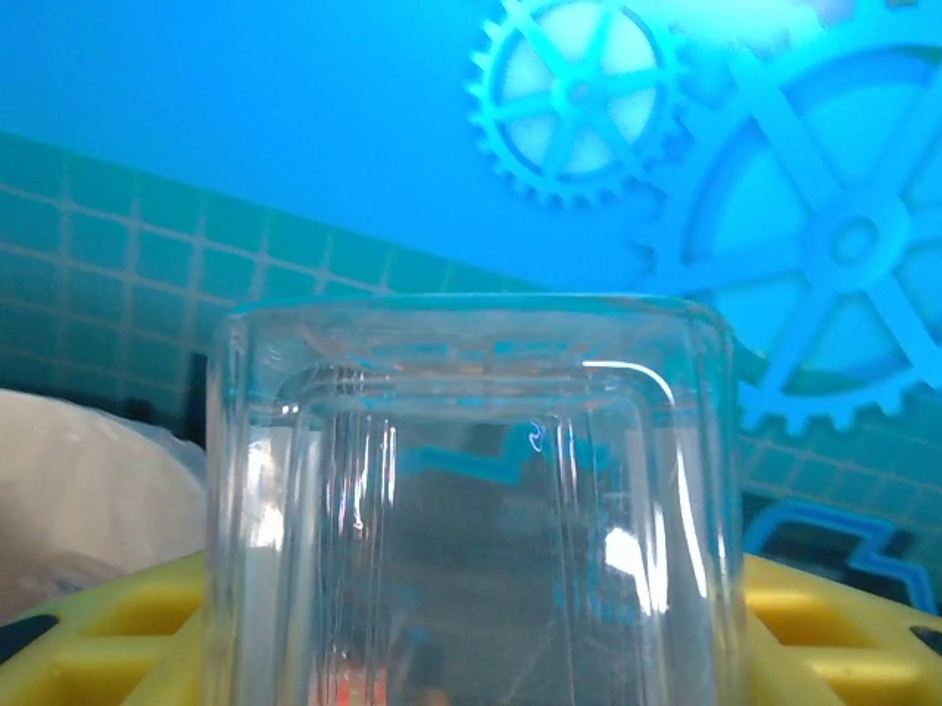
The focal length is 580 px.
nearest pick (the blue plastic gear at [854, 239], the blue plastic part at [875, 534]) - the blue plastic gear
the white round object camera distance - 11.6 inches
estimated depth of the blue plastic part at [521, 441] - 2.8 inches
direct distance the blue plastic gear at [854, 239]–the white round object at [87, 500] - 18.8 inches
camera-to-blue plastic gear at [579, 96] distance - 12.7 inches
